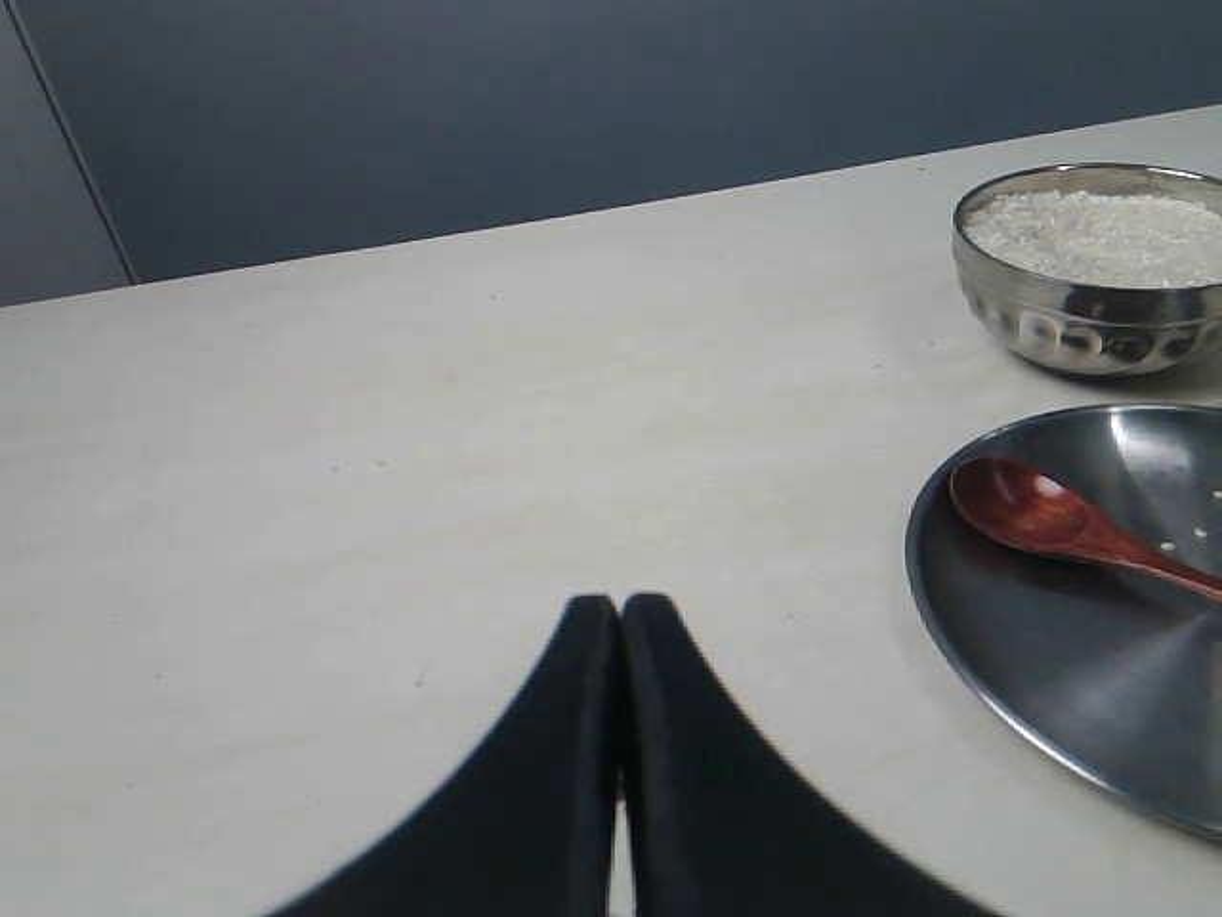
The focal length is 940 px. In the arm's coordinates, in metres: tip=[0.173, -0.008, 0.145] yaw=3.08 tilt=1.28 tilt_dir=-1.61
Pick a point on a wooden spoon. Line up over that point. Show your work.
Wooden spoon: at (1064, 522)
Spot straight below the gripper: below the picture
Gap right in the picture ~ 0.160 m
Gap up in the picture ~ 0.185 m
Picture right, in the arm's axes = (cos(yaw), sin(yaw)) = (cos(3.08), sin(3.08)) = (-0.998, 0.062)
Picture up, in the arm's axes = (-sin(yaw), cos(yaw)) = (-0.062, -0.998)
Move = gap right * picture right + gap up * picture up = 0.160 * (-0.998, 0.062) + 0.185 * (-0.062, -0.998) = (-0.171, -0.175) m
Goal = tip + move = (0.173, -0.008) + (-0.171, -0.175) = (0.002, -0.183) m
Length of the move = sqrt((-0.171)**2 + (-0.175)**2) = 0.245 m
Lined up to begin with (within 0.02 m)? 0.245 >= 0.02, so no
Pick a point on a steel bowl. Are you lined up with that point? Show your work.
Steel bowl: at (1091, 295)
Spot straight below the gripper: below the picture
Gap right in the picture ~ 0.192 m
Gap up in the picture ~ 0.269 m
Picture right, in the arm's axes = (cos(yaw), sin(yaw)) = (cos(3.08), sin(3.08)) = (-0.998, 0.062)
Picture up, in the arm's axes = (-sin(yaw), cos(yaw)) = (-0.062, -0.998)
Move = gap right * picture right + gap up * picture up = 0.192 * (-0.998, 0.062) + 0.269 * (-0.062, -0.998) = (-0.208, -0.257) m
Goal = tip + move = (0.173, -0.008) + (-0.208, -0.257) = (-0.035, -0.265) m
Length of the move = sqrt((-0.208)**2 + (-0.257)**2) = 0.331 m
Lined up (within 0.02 m)? 0.331 >= 0.02, so no
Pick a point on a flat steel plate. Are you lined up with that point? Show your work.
Flat steel plate: at (1070, 669)
Spot straight below the gripper: below the picture
Gap right in the picture ~ 0.139 m
Gap up in the picture ~ 0.123 m
Picture right, in the arm's axes = (cos(yaw), sin(yaw)) = (cos(3.08), sin(3.08)) = (-0.998, 0.062)
Picture up, in the arm's axes = (-sin(yaw), cos(yaw)) = (-0.062, -0.998)
Move = gap right * picture right + gap up * picture up = 0.139 * (-0.998, 0.062) + 0.123 * (-0.062, -0.998) = (-0.146, -0.114) m
Goal = tip + move = (0.173, -0.008) + (-0.146, -0.114) = (0.027, -0.122) m
Length of the move = sqrt((-0.146)**2 + (-0.114)**2) = 0.185 m
Lined up (within 0.02 m)? 0.185 >= 0.02, so no
